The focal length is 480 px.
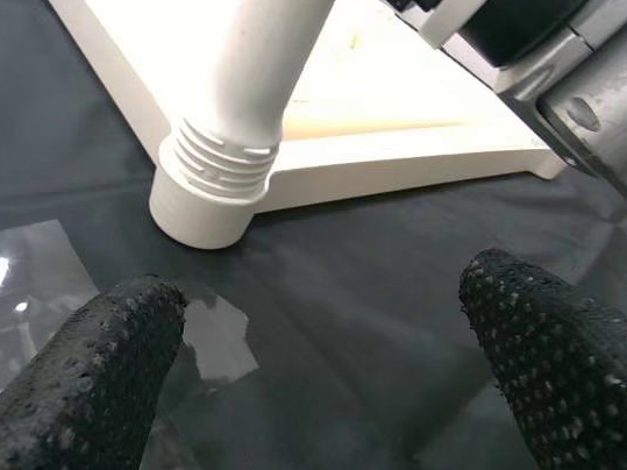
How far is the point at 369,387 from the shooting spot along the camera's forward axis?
0.227 meters

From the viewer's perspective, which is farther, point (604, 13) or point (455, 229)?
point (455, 229)

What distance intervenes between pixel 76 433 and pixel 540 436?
6.7 centimetres

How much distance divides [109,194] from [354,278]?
13.9cm

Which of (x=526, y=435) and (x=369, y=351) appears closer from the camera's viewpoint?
(x=526, y=435)

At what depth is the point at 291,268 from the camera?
254 millimetres

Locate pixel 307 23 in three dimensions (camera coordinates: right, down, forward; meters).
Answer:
(-0.002, -0.070, 0.158)

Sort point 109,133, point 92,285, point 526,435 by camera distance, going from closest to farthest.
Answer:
point 526,435, point 92,285, point 109,133

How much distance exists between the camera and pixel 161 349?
85mm

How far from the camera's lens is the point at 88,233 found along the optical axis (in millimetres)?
220

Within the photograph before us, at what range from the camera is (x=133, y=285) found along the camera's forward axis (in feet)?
0.279

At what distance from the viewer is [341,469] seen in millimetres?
192

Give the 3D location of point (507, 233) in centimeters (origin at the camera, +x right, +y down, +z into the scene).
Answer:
(15.6, -0.1, 39.0)

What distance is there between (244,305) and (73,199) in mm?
101

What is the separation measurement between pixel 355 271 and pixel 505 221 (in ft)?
0.629

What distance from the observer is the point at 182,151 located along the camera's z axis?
0.197 meters

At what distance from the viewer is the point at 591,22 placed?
0.415 ft

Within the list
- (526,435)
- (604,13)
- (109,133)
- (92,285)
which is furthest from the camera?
(109,133)

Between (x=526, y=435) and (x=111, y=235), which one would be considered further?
(x=111, y=235)

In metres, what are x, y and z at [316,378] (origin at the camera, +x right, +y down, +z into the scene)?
(0.001, 0.067, 0.219)

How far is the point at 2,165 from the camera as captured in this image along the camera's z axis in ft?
0.765
